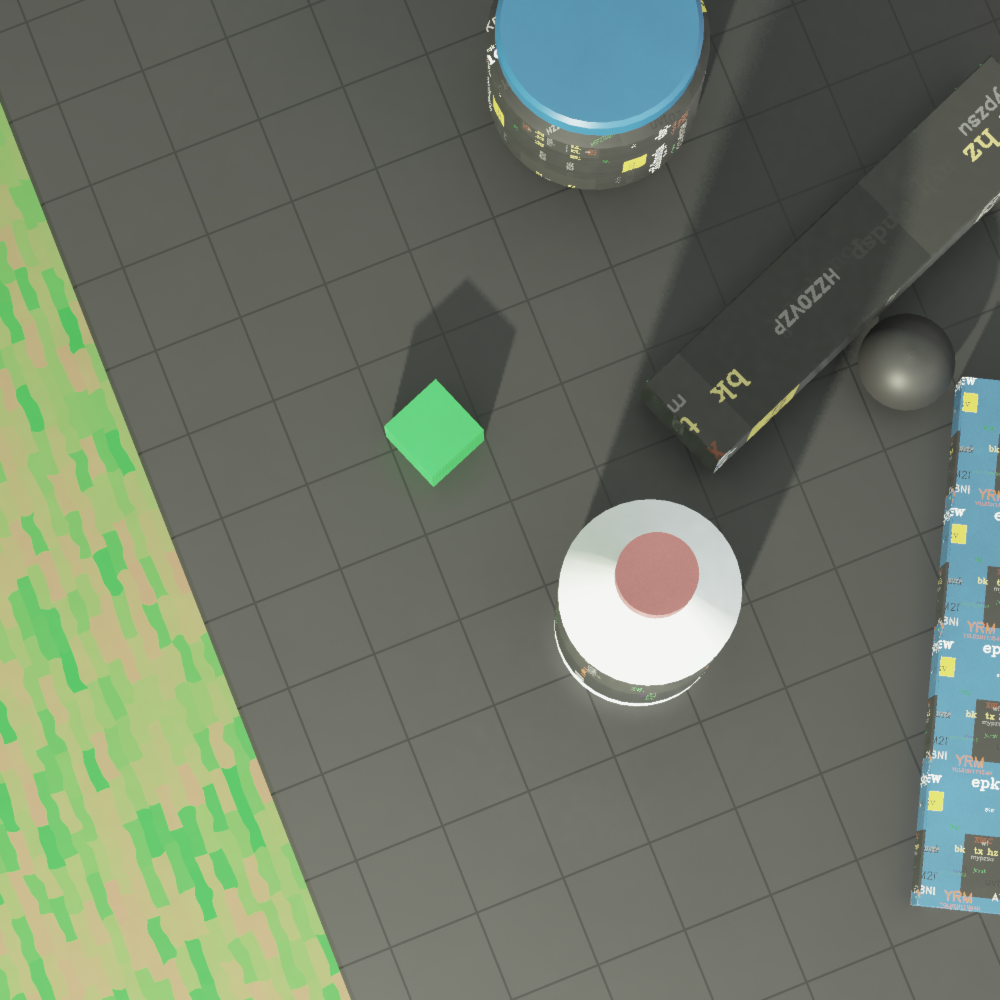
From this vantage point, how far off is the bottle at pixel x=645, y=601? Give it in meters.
~1.18 meters.
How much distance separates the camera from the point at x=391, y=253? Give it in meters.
~1.39 meters.
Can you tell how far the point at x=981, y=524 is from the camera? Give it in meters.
~1.35 meters.
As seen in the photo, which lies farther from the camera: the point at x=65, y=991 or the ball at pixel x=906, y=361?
The point at x=65, y=991.
